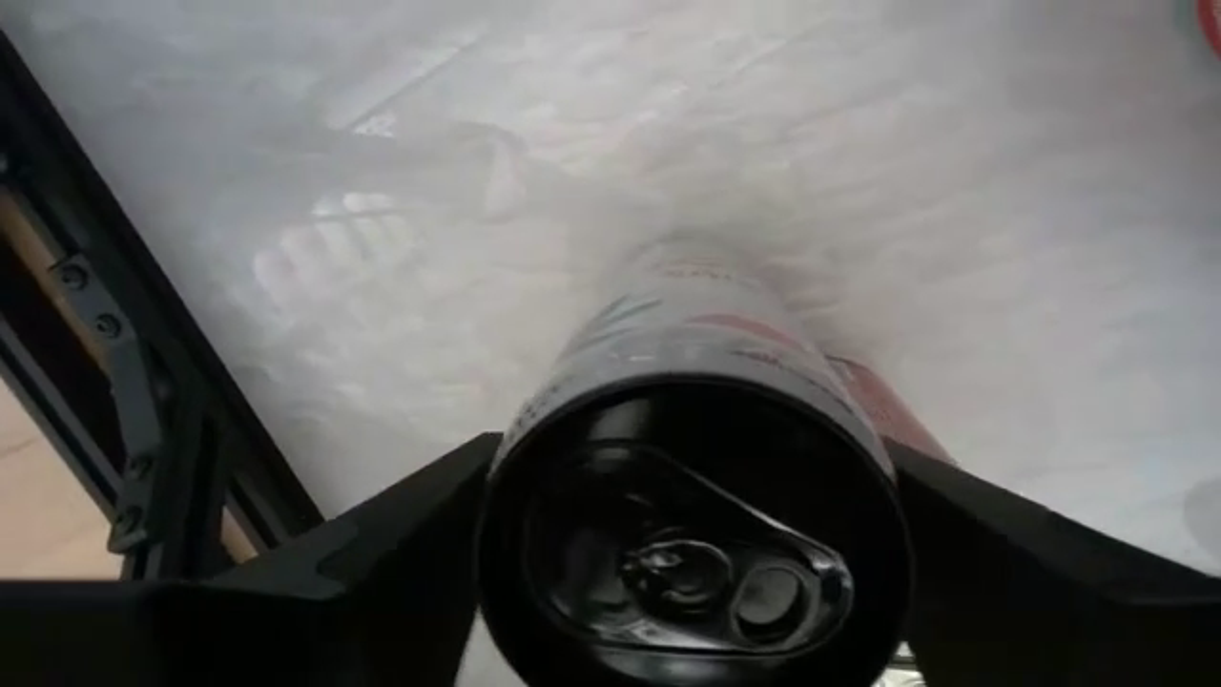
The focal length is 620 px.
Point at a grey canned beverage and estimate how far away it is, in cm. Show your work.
Pixel: (697, 556)
Edge pixels: (494, 464), (887, 462)
Size in pixels = sqrt((887 - 494)^2 + (464 - 462)^2) = 393 px
Real size ≈ 4.9 cm
Depth = focal length * real size / size in pixels = 620 * 4.9 / 393 = 7.7 cm
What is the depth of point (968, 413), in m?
0.223
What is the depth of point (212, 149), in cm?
22.3
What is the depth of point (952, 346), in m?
0.217
